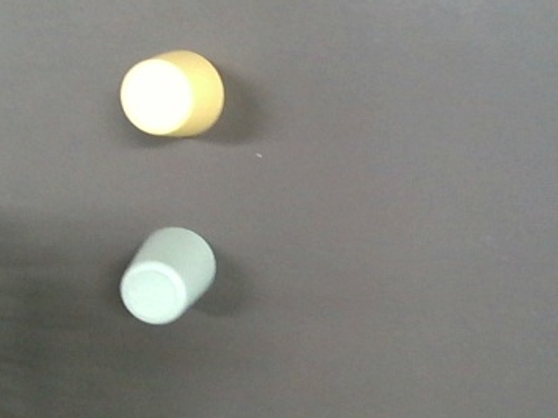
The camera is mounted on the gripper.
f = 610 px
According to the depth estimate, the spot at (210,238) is 57.9 cm from the camera.
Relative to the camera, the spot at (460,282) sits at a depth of 57.3 cm.
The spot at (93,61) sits 54.9 cm from the camera.
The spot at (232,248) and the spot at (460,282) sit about 21.6 cm from each other.
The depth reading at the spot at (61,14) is 54.2 cm.
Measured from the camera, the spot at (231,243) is 57.9 cm away.
